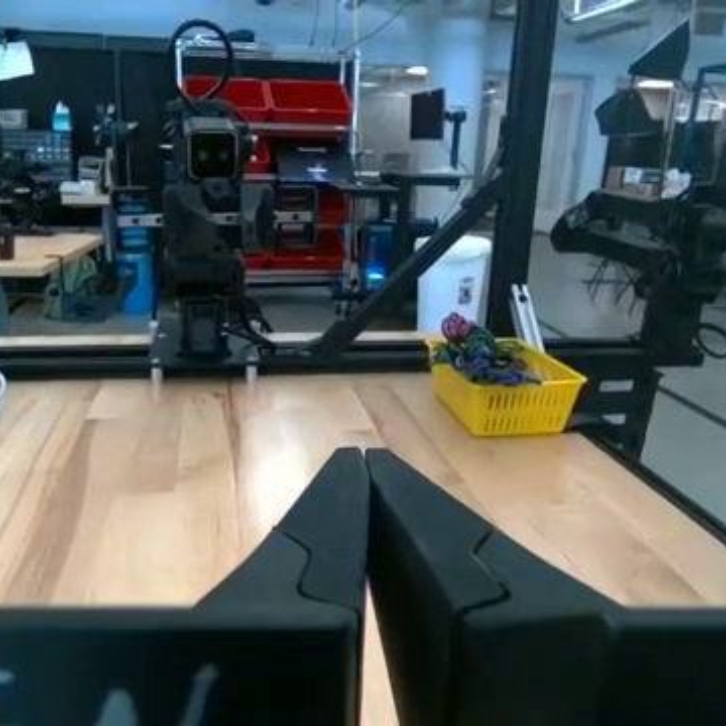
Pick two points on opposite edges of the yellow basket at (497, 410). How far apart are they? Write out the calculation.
Physical size: about 14.6 cm
Edges: (434, 387), (579, 387)
Apparent size = 579 - 434 = 145 px
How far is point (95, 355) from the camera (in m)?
0.79
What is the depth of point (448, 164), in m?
3.92
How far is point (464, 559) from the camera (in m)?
0.07
